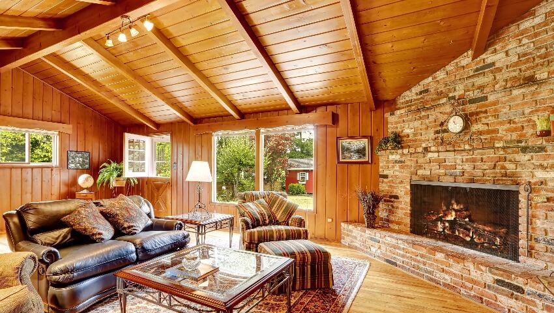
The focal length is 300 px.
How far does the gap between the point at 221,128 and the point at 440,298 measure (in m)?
4.40

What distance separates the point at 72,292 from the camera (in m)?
2.30

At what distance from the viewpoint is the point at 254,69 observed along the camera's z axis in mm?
4230

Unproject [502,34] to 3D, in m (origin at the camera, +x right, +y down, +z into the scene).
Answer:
(2.29, -1.24, 3.00)

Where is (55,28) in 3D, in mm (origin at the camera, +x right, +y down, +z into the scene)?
(-2761, -1593, 3678)

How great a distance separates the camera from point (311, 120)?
4.87 meters

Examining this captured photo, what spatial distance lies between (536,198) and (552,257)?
51 cm

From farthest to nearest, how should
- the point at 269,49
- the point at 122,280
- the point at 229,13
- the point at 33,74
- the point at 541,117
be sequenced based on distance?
the point at 33,74 → the point at 269,49 → the point at 229,13 → the point at 541,117 → the point at 122,280

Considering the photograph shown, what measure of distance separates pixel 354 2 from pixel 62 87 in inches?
229

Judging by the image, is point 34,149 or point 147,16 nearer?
point 147,16

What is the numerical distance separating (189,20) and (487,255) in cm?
412

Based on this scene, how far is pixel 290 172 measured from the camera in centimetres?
550

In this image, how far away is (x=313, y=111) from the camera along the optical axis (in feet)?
16.2

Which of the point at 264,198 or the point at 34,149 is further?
the point at 34,149

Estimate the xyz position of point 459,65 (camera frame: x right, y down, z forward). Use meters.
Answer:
(2.12, -1.06, 3.44)

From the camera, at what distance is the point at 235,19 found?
3.19 metres

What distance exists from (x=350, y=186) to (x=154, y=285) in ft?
11.1

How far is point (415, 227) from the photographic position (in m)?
3.86

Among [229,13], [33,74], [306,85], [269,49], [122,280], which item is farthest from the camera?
[33,74]

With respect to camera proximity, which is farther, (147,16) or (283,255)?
(147,16)

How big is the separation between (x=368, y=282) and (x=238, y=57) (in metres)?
3.19

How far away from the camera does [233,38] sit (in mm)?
3682

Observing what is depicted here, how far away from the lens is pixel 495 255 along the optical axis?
2.97 metres
